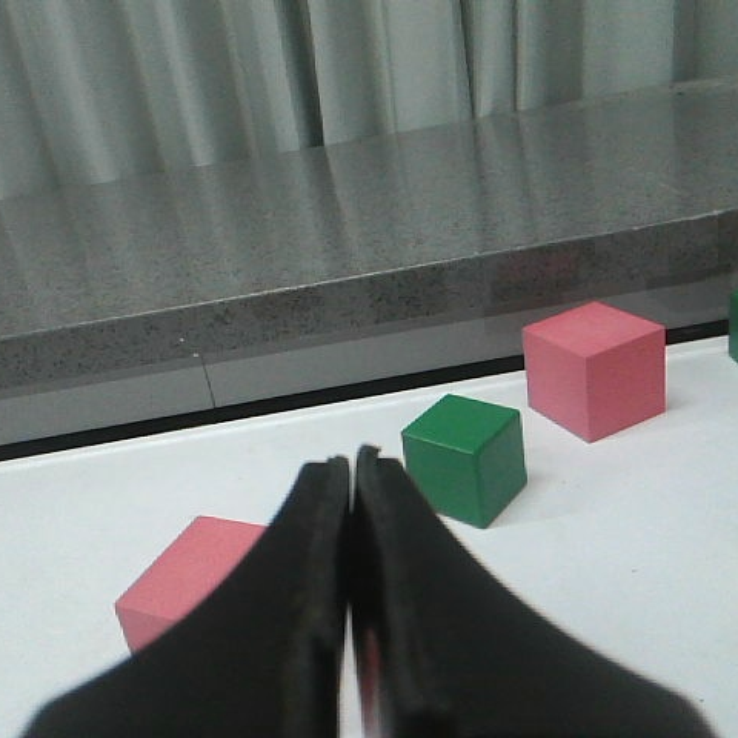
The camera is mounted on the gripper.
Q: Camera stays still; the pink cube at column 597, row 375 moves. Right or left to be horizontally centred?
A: left
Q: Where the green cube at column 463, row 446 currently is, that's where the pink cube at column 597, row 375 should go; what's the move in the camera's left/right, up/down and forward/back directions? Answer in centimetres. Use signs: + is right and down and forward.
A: [-8.6, +3.4, -5.0]
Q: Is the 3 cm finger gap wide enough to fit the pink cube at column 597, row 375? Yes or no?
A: no
